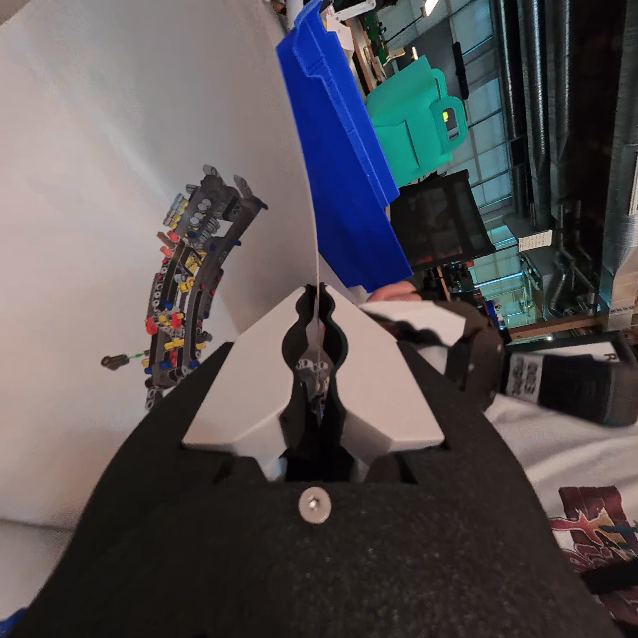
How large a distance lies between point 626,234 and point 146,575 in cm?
482.9

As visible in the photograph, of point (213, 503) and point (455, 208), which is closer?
point (213, 503)

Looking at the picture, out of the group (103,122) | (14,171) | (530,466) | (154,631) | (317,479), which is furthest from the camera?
(530,466)

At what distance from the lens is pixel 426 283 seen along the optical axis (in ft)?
12.686

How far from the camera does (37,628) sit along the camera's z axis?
1.56 inches

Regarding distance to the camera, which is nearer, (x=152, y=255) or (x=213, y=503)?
(x=213, y=503)

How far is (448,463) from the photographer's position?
0.060 metres

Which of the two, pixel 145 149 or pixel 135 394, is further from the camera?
pixel 145 149

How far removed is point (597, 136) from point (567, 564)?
6.057 m

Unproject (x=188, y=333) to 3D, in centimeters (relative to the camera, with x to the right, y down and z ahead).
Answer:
(-8.1, 0.9, 16.7)

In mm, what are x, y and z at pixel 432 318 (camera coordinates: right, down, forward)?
(84, 0, 198)

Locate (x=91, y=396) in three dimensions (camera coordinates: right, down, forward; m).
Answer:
(-0.100, 0.034, 0.118)

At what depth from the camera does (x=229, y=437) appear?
65 mm

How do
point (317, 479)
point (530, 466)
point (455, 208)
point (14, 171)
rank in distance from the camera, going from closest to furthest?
point (14, 171)
point (317, 479)
point (530, 466)
point (455, 208)

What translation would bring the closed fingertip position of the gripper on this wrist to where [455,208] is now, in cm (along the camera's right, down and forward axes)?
(61.8, -48.4, 105.8)

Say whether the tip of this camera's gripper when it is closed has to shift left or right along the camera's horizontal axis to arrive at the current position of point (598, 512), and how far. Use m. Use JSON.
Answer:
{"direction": "right", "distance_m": 0.325}

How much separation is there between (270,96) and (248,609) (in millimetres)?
137

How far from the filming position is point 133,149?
167 millimetres

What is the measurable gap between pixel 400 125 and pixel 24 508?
1.252m

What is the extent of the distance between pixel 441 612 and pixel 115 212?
19.8 centimetres

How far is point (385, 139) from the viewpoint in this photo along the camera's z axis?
1029mm

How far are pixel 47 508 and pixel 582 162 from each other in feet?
21.461

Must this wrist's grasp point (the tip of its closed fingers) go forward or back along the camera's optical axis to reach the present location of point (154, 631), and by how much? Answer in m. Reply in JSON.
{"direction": "back", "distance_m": 0.116}

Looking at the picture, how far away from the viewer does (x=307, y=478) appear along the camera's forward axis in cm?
20.7

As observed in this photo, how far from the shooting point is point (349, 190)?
0.289 metres

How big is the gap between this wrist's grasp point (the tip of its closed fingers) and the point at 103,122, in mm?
160

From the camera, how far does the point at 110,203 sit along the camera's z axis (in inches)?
5.78
